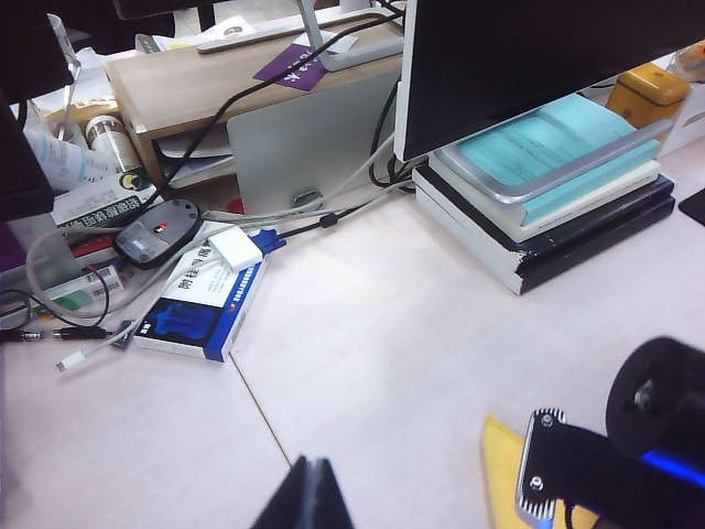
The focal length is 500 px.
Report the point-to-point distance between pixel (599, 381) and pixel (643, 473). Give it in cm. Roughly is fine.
Approx. 25 cm.
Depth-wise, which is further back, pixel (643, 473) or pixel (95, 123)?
Pixel (95, 123).
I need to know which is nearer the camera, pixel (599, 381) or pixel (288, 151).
Pixel (599, 381).
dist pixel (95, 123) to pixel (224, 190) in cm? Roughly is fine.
Approx. 21 cm.
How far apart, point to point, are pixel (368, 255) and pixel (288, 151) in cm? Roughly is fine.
Approx. 17 cm.
